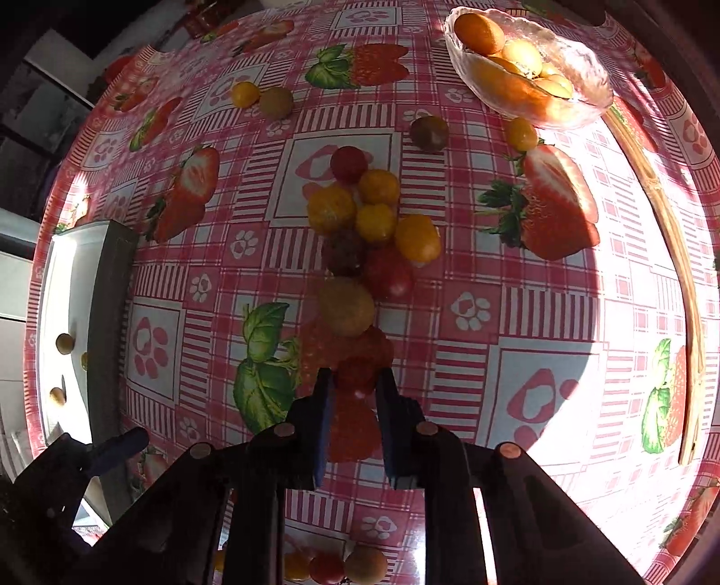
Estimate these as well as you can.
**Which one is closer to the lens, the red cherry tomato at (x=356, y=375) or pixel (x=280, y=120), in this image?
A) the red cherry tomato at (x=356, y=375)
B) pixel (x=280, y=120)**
A) the red cherry tomato at (x=356, y=375)

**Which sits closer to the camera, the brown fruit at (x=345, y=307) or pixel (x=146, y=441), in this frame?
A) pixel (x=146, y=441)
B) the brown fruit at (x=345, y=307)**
B) the brown fruit at (x=345, y=307)

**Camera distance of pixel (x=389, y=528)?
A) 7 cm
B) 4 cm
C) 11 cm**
C) 11 cm

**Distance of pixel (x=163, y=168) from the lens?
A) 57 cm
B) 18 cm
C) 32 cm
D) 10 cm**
B) 18 cm

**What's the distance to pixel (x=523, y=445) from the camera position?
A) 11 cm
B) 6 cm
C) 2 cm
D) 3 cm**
A) 11 cm

